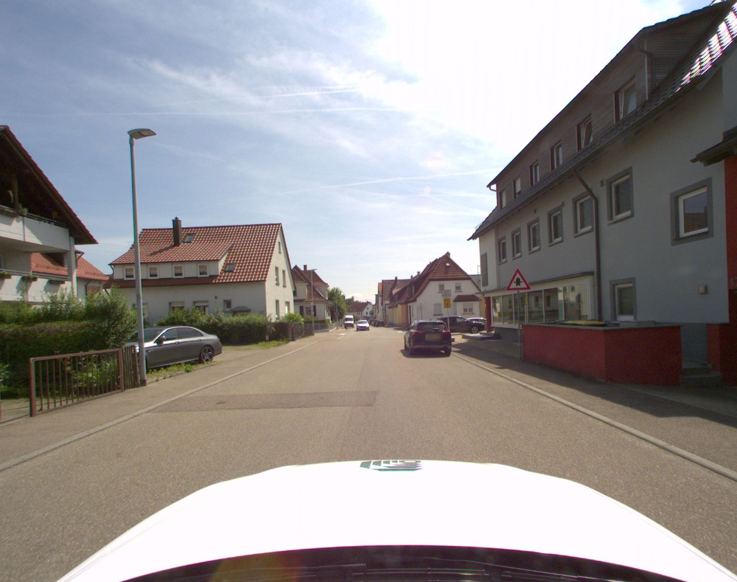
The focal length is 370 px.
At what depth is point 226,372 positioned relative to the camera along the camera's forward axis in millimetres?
11728

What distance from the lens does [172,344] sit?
42.0ft

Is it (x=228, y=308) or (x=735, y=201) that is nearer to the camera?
(x=735, y=201)

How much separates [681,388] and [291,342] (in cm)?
2194

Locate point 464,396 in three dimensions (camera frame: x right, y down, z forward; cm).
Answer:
(187, 205, 710)

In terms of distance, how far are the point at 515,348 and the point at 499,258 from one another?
7436mm

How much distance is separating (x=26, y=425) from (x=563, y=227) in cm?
1652

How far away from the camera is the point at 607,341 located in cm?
790

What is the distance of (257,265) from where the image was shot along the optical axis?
93.3ft

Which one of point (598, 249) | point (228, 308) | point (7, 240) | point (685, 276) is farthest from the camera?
point (228, 308)

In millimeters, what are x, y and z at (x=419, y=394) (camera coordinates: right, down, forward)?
(1053, 2093, 7461)

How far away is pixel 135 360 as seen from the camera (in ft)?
31.1

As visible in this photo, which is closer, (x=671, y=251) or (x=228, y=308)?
(x=671, y=251)

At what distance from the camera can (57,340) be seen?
962cm

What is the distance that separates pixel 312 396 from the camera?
301 inches

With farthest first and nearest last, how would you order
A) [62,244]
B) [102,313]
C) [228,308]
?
[228,308] → [62,244] → [102,313]

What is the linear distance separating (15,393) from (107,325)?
7.60 ft

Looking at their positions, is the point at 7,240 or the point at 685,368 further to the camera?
the point at 7,240

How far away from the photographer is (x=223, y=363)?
14427 mm

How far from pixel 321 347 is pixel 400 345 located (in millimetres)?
4677

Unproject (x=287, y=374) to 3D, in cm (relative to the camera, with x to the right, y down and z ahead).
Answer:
(-236, 244, 1092)

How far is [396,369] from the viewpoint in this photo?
1125 cm

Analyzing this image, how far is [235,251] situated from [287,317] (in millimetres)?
6433
